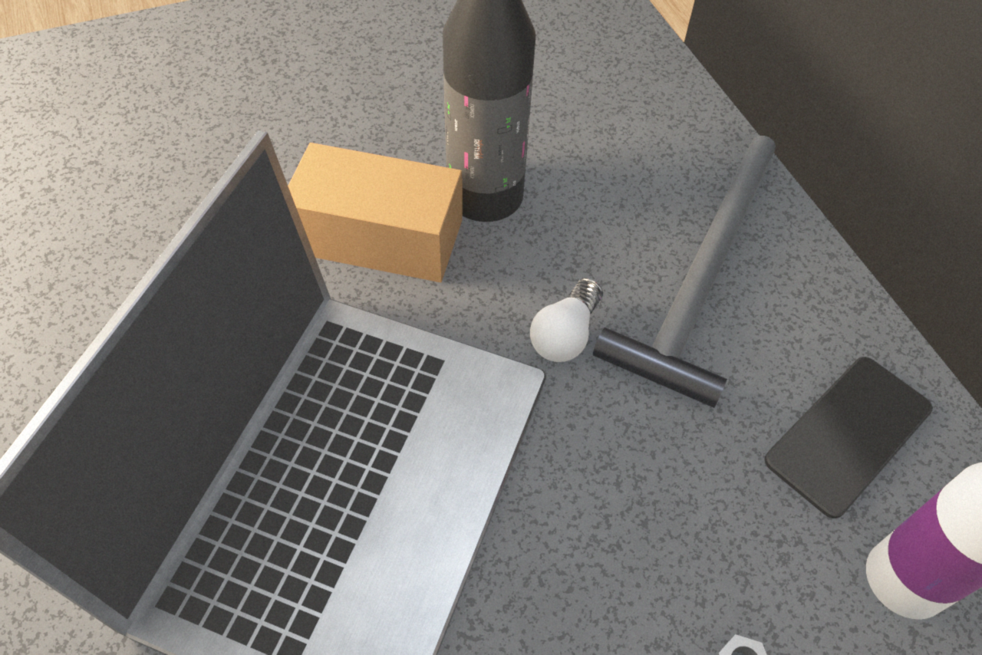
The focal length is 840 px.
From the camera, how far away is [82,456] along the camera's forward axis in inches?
19.49

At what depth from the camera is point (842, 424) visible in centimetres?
68.7

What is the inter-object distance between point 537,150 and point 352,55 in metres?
0.253

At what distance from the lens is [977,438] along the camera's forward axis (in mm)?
692

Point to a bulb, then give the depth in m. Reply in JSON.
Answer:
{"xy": [565, 323], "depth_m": 0.689}

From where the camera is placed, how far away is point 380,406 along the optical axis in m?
0.682

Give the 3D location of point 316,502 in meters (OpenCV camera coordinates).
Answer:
(-0.132, 0.133, 0.634)

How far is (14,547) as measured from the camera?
46.2 centimetres

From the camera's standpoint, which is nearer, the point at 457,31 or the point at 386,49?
the point at 457,31

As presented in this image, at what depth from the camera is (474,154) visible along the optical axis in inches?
29.18

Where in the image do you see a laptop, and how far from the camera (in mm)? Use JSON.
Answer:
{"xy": [263, 452], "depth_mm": 658}

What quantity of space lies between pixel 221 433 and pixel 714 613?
0.387 m

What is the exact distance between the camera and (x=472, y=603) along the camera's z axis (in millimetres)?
607

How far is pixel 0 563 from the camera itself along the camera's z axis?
61.6 centimetres

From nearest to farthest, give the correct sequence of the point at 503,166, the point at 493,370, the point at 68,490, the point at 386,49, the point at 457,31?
the point at 68,490 → the point at 457,31 → the point at 493,370 → the point at 503,166 → the point at 386,49

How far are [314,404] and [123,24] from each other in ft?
1.900

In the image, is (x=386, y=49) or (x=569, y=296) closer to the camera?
(x=569, y=296)

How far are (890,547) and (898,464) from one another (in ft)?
0.351

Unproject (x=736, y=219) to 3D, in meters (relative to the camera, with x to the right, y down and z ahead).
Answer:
(0.231, -0.102, 0.791)
